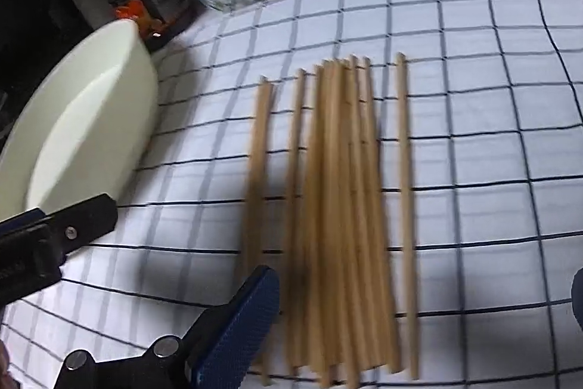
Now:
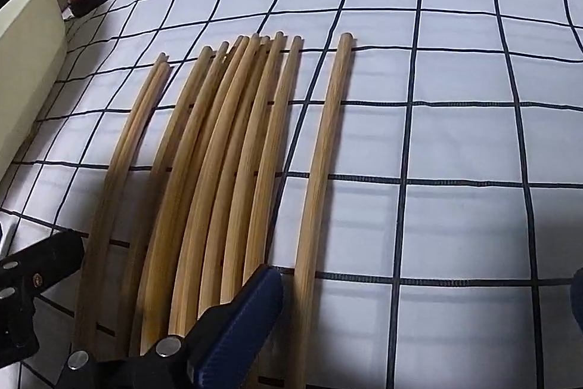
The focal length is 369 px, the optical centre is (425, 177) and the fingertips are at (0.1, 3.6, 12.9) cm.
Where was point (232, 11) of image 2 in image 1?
[308, 41]
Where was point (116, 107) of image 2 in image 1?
[235, 116]
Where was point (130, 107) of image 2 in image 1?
[251, 115]
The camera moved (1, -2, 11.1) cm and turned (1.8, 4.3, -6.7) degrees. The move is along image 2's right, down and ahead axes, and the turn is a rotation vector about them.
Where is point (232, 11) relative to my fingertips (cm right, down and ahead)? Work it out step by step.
Same point in image 1: (308, 41)
Lens distortion: too large to triangulate
Depth ~ 20.4 cm
Right of the camera ~ -12.9 cm
Down from the camera ~ -11.2 cm
Offset = (right, down, depth) - fingertips = (-12.9, -11.2, 20.4) - (0.1, 3.6, 12.9) = (-13.0, -14.8, 7.5) cm
Between the fingers? no
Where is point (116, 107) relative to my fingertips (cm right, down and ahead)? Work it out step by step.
Same point in image 1: (235, 116)
Lens distortion: too large to triangulate
Depth ~ 16.1 cm
Right of the camera ~ -18.7 cm
Down from the camera ~ -4.3 cm
Offset = (right, down, depth) - fingertips = (-18.7, -4.3, 16.1) - (0.1, 3.6, 12.9) = (-18.8, -7.9, 3.2) cm
Between the fingers? no
